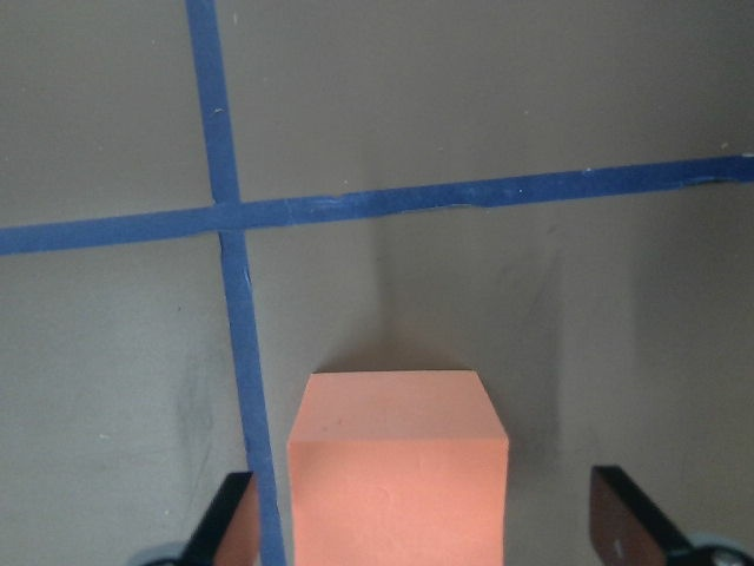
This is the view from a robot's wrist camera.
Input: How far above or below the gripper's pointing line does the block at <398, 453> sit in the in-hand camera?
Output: up by 0.014 metres
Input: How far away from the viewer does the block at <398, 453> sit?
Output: 0.148 metres
